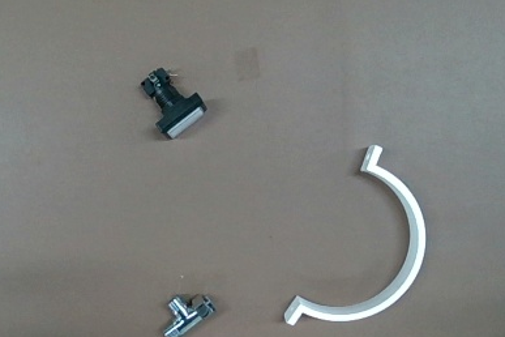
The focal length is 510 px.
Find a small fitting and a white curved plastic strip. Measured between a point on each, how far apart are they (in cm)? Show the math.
Small fitting: at (185, 315), depth ≈ 51.4 cm
White curved plastic strip: at (330, 312), depth ≈ 50.8 cm
Gap in the image plane ≈ 14.6 cm
Depth gap = 51.4 − 50.8 = 0.6 cm
Distance = √(gap in the image plane² + depth gap²) = √(14.6² + 0.6²) = 14.6 cm
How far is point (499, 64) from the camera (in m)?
0.48
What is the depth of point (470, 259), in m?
0.50
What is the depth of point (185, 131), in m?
0.51
